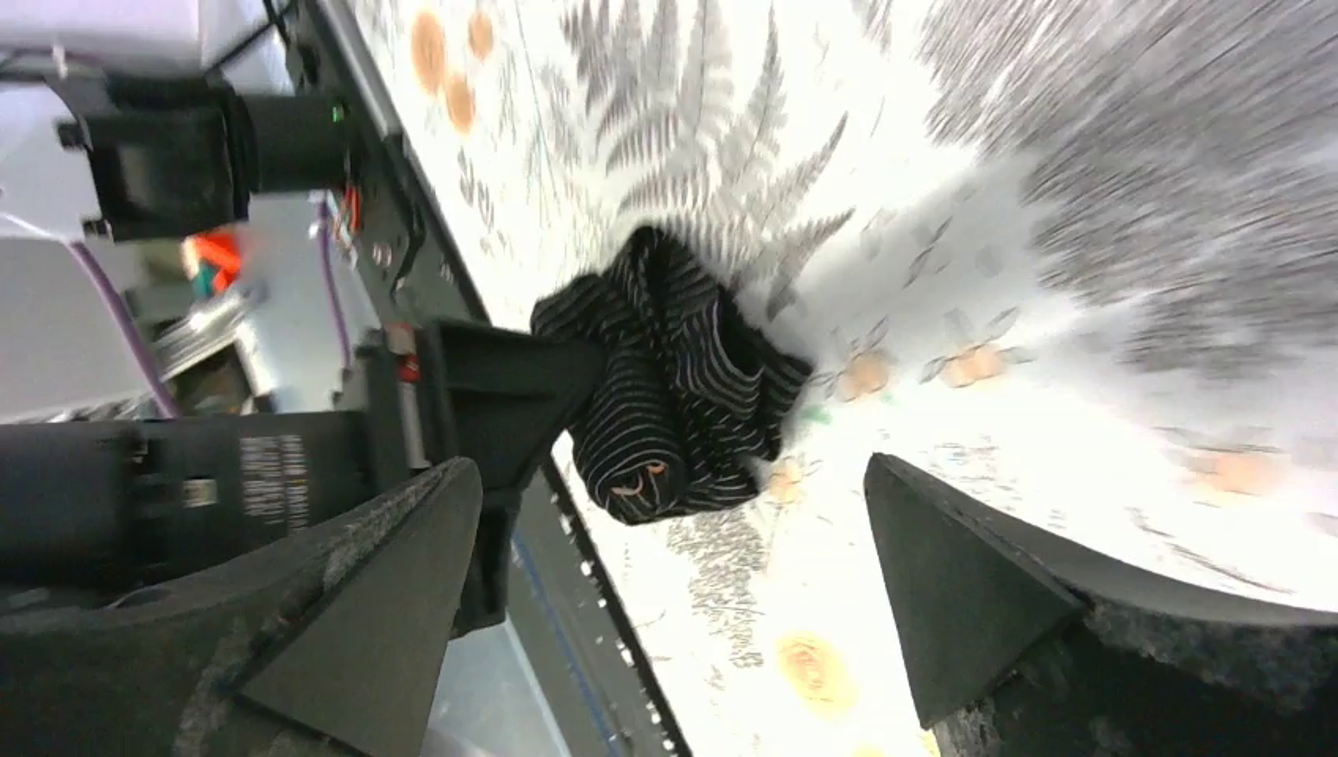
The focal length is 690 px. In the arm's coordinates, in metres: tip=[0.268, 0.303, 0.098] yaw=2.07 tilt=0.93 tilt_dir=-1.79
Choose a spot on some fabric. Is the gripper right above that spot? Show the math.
Fabric: at (695, 398)
Spot straight below the gripper: (886, 378)
Offset right in the picture: about -0.066 m
Offset up in the picture: about -0.019 m
Picture right, in the arm's axes = (cos(yaw), sin(yaw)) = (cos(2.07), sin(2.07)) = (-0.479, 0.878)
Picture up, in the arm's axes = (-sin(yaw), cos(yaw)) = (-0.878, -0.479)
Move = offset right * picture right + offset up * picture up = -0.066 * (-0.479, 0.878) + (-0.019) * (-0.878, -0.479) = (0.048, -0.049) m
New position = tip + move = (0.268, 0.303) + (0.048, -0.049) = (0.316, 0.254) m
Distance to move = sqrt(0.048^2 + (-0.049)^2) = 0.069 m
Lined up (within 0.02 m)? 0.069 >= 0.02, so no
